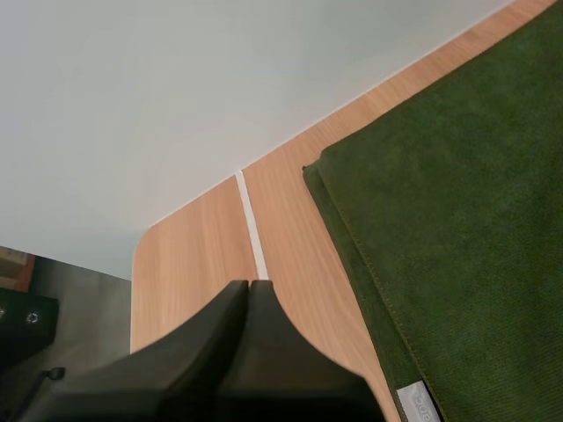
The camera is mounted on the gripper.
The spot at column 380, row 179 appears at a camera distance of fourteen inches.
Measured from the camera, the spot at column 201, row 90 is fifteen inches away.
Looking at the spot at column 173, row 169 and the spot at column 98, row 289, what sits nearer the lens is the spot at column 173, row 169.
